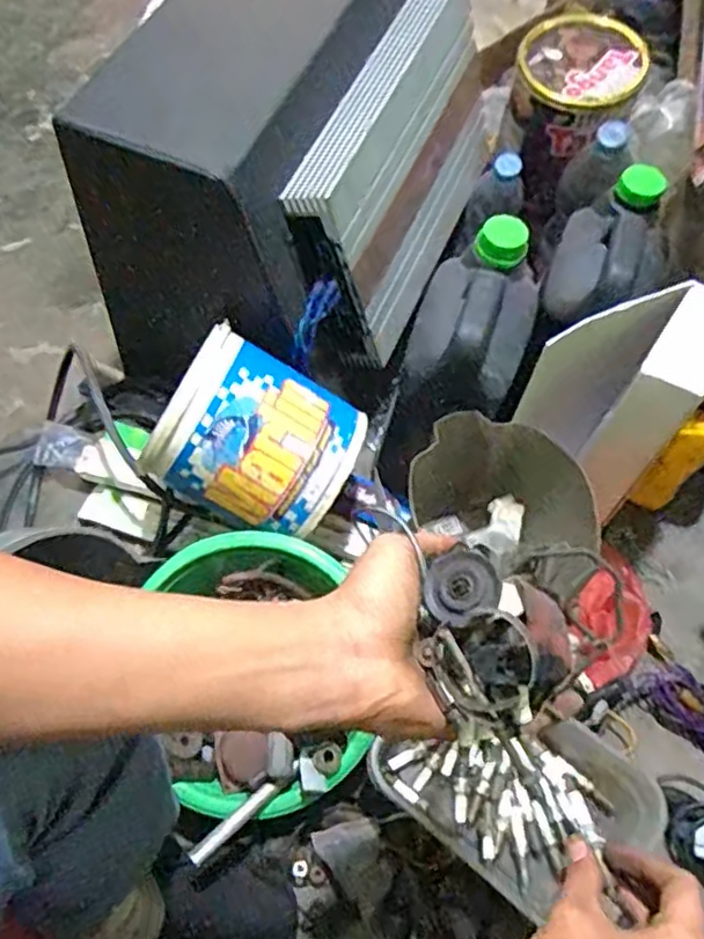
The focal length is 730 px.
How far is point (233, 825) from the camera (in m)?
0.679
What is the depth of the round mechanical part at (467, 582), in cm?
37.0
